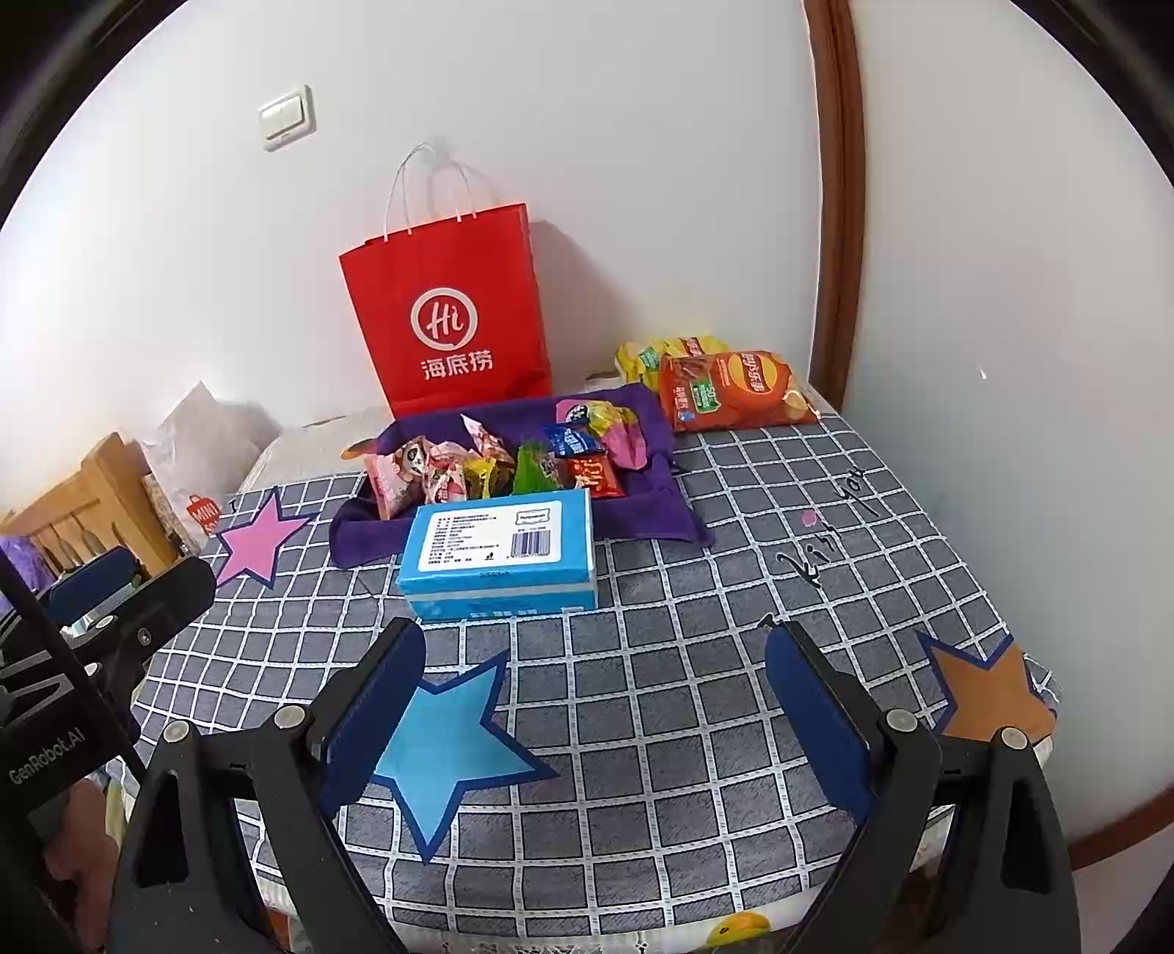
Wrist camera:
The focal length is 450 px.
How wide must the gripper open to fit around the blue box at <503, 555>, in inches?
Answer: 3.9 in
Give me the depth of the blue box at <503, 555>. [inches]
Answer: 13.1 in
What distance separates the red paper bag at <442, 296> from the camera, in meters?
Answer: 0.474 m
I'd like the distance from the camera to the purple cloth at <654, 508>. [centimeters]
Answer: 39.7 cm
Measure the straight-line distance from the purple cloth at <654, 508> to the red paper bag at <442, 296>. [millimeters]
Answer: 350 mm
